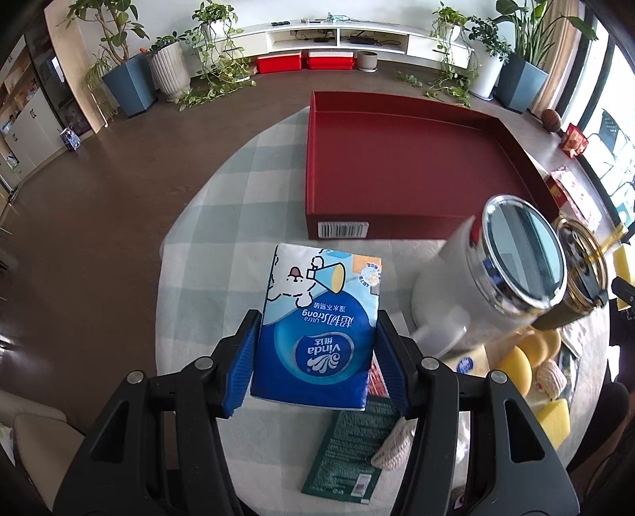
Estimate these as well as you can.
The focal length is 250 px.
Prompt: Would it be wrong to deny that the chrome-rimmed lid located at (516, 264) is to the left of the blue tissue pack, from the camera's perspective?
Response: no

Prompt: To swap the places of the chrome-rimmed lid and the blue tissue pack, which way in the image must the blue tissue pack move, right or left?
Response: right

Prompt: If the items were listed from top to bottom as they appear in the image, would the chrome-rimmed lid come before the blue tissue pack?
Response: yes

